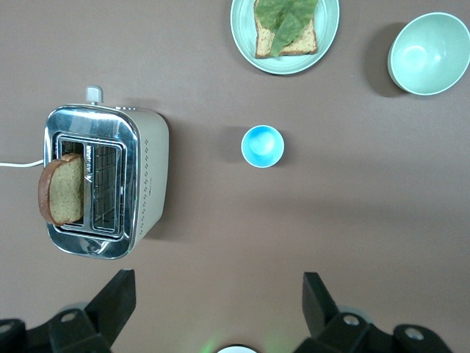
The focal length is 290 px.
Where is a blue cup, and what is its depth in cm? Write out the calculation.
Position in the image: (263, 143)
Opposite edges: (241, 146), (283, 146)
Size in pixels = 283 - 241 = 42 px
Actual size ~ 8.0 cm
Distance from the camera = focal length * actual size / size in pixels = 290 * 8.0 / 42 = 55.2 cm
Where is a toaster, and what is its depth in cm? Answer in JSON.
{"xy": [121, 141], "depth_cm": 42.7}
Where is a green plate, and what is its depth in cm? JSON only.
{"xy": [327, 11], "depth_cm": 52.2}
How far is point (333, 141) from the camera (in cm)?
58.7
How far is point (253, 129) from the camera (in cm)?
53.6
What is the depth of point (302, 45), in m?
0.528
